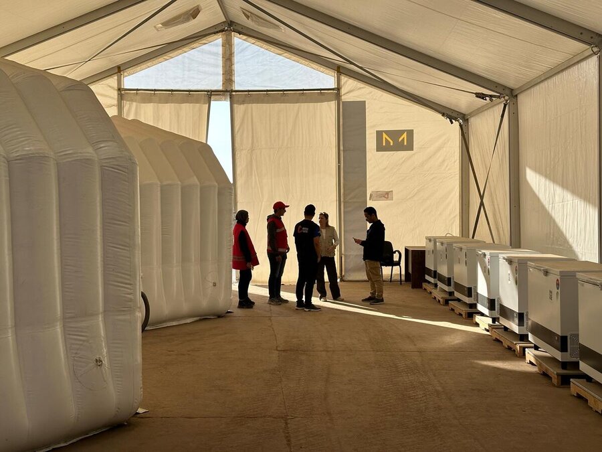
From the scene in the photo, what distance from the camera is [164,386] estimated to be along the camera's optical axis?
6.39 m

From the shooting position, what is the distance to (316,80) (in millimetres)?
15992

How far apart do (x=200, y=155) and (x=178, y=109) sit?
561 cm

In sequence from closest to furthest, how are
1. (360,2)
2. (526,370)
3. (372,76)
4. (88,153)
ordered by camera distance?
(88,153), (526,370), (360,2), (372,76)

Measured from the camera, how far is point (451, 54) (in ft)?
35.0

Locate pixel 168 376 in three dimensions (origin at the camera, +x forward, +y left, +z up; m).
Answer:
(6.79, 1.32, -1.51)

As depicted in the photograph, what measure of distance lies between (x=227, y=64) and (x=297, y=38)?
233cm

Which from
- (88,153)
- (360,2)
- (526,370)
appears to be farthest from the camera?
(360,2)

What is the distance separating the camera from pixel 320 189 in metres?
15.8

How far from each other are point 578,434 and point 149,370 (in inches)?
164

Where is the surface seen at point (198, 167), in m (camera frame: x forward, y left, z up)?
(10.37, 1.57, 0.90)

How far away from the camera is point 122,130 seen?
9.56 m

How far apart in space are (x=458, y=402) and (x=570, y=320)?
1.31m

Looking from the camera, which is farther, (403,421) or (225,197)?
(225,197)

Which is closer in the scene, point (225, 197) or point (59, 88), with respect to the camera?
point (59, 88)

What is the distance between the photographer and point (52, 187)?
466cm

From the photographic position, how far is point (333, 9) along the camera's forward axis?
11.0 metres

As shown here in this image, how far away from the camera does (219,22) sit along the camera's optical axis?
51.0 feet

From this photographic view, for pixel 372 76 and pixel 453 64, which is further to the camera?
pixel 372 76

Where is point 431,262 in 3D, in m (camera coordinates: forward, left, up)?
(13.35, -2.56, -0.72)

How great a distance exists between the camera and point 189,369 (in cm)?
709

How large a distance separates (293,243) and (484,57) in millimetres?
6990

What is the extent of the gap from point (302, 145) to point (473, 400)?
1058 cm
